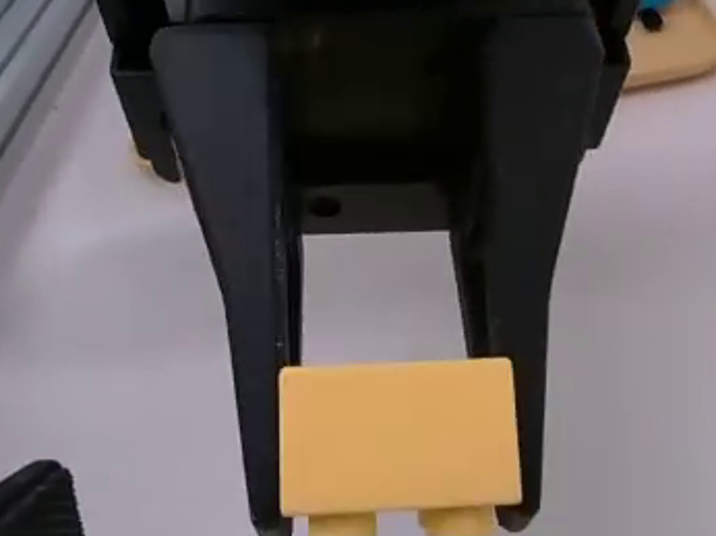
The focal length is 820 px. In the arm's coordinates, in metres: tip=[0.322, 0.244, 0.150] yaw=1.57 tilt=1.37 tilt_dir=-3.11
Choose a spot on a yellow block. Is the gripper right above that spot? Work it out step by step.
Yellow block: at (402, 435)
Where the gripper would land: below the picture
Error right in the picture: about -0.003 m
Error up in the picture: about 0.014 m
Picture right, in the arm's axes = (cos(yaw), sin(yaw)) = (cos(1.57), sin(1.57)) = (0.001, 1.000)
Picture up, in the arm's axes = (-sin(yaw), cos(yaw)) = (-1.000, 0.001)
Move = error right * picture right + error up * picture up = -0.003 * (0.001, 1.000) + 0.014 * (-1.000, 0.001) = (-0.014, -0.003) m
Goal = tip + move = (0.322, 0.244) + (-0.014, -0.003) = (0.308, 0.241) m
Distance to move = sqrt((-0.014)^2 + (-0.003)^2) = 0.014 m
Lined up (within 0.02 m)? 0.014 < 0.02, so yes
